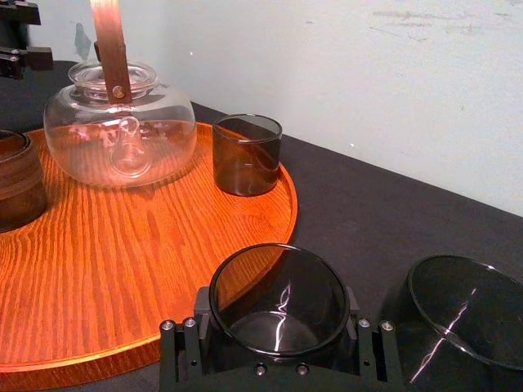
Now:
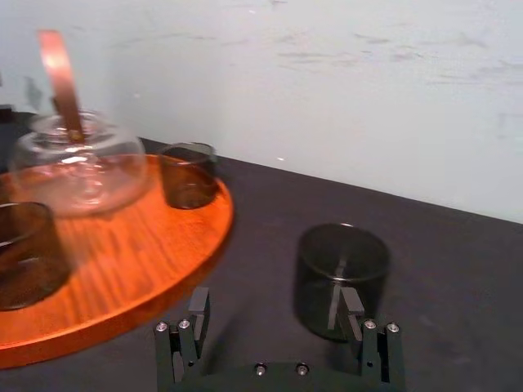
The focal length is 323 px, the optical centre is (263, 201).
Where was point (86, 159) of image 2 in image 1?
[129, 122]
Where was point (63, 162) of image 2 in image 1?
[102, 122]
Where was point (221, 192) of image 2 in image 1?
[282, 179]
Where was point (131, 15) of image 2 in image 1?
out of view
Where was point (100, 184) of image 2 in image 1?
[143, 153]
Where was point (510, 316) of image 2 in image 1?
out of view
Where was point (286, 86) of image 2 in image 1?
[376, 55]
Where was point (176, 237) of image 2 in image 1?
[226, 231]
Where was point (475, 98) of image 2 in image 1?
out of view
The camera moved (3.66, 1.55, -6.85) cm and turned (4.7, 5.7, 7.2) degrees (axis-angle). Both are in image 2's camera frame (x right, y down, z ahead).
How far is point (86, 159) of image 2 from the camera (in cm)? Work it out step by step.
Same point in image 1: (129, 122)
Lens distortion: small
Corrected for the turn = (129, 122) rotated by (-4.7, -5.7, -7.2) degrees = (84, 166)
Shift in y = 166 - 159 = 7 px, too small to triangulate
Depth by eye ≈ 32.9 cm
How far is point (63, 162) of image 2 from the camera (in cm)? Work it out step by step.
Same point in image 1: (102, 122)
Lens distortion: small
Corrected for the turn = (102, 122) rotated by (-4.7, -5.7, -7.2) degrees = (55, 169)
Shift in x = 55 - 63 = -8 px, too small to triangulate
Depth by eye ≈ 32.4 cm
